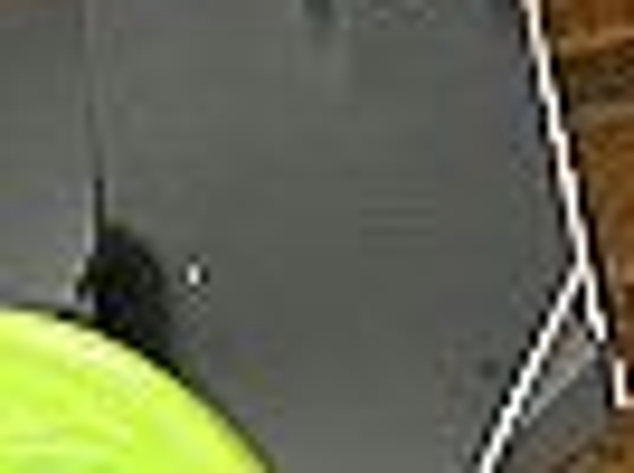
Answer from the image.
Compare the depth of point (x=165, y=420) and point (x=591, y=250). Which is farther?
Point (x=591, y=250) is the farther one.

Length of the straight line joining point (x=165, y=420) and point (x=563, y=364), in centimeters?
29.9 centimetres

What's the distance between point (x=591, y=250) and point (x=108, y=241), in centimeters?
Close to 24.6 centimetres.

